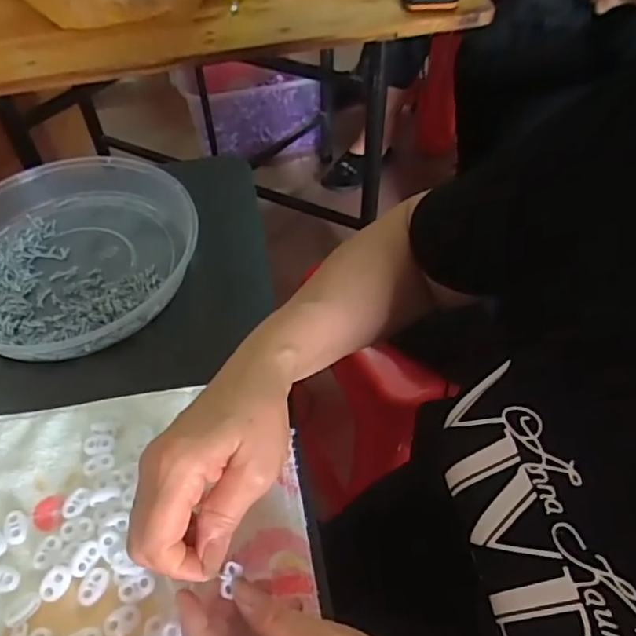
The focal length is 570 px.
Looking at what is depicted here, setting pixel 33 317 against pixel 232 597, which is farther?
pixel 33 317

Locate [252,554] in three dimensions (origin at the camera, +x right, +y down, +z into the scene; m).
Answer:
(-0.041, 0.146, 0.344)

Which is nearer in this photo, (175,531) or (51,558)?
(175,531)

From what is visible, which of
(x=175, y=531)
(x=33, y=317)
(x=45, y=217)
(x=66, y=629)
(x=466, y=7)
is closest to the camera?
(x=175, y=531)

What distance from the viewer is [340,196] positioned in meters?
1.81

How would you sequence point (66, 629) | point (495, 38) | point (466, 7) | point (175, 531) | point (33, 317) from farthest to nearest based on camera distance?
point (495, 38) > point (466, 7) > point (33, 317) > point (66, 629) > point (175, 531)

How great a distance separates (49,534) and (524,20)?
4.048ft

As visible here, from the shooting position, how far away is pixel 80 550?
1.123 feet

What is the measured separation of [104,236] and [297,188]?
140.0 cm

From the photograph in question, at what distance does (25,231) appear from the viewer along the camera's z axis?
54.0 cm

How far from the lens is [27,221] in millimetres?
547

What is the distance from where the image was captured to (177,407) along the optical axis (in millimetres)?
413

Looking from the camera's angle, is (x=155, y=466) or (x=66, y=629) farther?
(x=66, y=629)

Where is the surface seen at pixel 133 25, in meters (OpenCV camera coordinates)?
(-0.272, -0.430, 0.841)

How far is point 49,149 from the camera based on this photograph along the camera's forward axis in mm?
1491

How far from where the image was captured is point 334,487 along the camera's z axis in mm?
1047

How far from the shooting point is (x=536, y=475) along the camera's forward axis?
0.30 meters

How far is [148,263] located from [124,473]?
0.21 m

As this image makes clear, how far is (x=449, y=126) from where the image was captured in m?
1.82

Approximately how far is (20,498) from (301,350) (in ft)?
0.73

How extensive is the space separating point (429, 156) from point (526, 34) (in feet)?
2.20

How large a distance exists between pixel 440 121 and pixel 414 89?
177mm

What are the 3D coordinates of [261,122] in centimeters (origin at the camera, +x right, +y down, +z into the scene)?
(-19.1, -65.0, 192.5)
